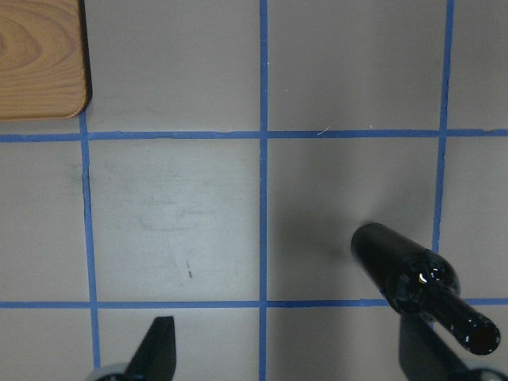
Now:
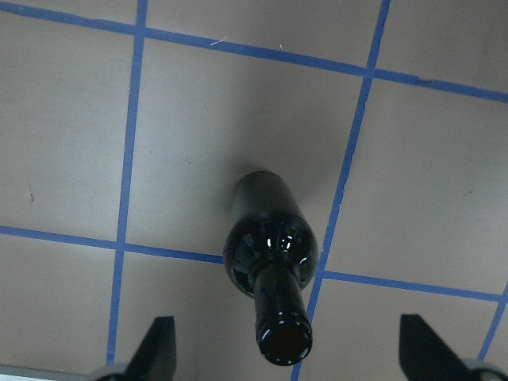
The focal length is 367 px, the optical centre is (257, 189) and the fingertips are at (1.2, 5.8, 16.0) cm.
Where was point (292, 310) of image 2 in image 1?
[477, 316]
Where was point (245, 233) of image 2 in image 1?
[400, 274]
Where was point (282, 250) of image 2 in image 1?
[435, 279]
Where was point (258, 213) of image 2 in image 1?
[401, 257]
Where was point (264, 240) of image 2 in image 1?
[417, 275]
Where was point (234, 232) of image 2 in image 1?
[390, 274]
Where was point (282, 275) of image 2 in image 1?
[450, 296]
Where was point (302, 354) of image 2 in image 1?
[496, 342]
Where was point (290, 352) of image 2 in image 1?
[487, 344]
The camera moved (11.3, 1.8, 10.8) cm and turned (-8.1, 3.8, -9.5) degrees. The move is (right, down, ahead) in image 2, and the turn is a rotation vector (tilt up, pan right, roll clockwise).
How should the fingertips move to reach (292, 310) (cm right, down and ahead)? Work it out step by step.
In image 1: (477, 316)
Lens distortion: small
With the camera's turn undone = (477, 316) rotated by (8.1, -3.8, 9.5) degrees = (419, 287)
Parallax in x = 419 - 292 = 127 px
Pixels from centre = 419 - 257 = 162 px
Depth = (focal length * move right - pixels from centre * move ahead) / parallax = (367 * 11.3 - 162 * 10.8) / 127 = (4147.1 - 1749.6) / 127 = 2397.5 / 127 = 18.9 cm
Right of the camera = (x - centre x) * depth / focal length = (292 - 257) * 18.9 / 367 = 1.8 cm
Down from the camera = (y - centre y) * depth / focal length = (310 - 189) * 18.9 / 367 = 6.2 cm
Offset = (right, down, depth) - fingertips = (1.8, 6.2, 18.9) - (1.2, 5.8, 16.0) = (0.6, 0.4, 2.9) cm
Between the fingers? no
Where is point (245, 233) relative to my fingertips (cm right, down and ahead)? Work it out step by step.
In image 1: (400, 274)
Lens distortion: small
With the camera's turn undone = (400, 274) rotated by (8.1, -3.8, 9.5) degrees = (359, 239)
Parallax in x = 359 - 245 = 114 px
Pixels from centre = 359 - 257 = 102 px
Depth = (focal length * move right - pixels from centre * move ahead) / parallax = (367 * 11.3 - 102 * 10.8) / 114 = (4147.1 - 1101.6) / 114 = 3045.5 / 114 = 26.7 cm
Right of the camera = (x - centre x) * depth / focal length = (245 - 257) * 26.7 / 367 = -0.9 cm
Down from the camera = (y - centre y) * depth / focal length = (233 - 189) * 26.7 / 367 = 3.2 cm
Offset = (right, down, depth) - fingertips = (-0.9, 3.2, 26.7) - (1.2, 5.8, 16.0) = (-2.1, -2.6, 10.7) cm
Between the fingers? no
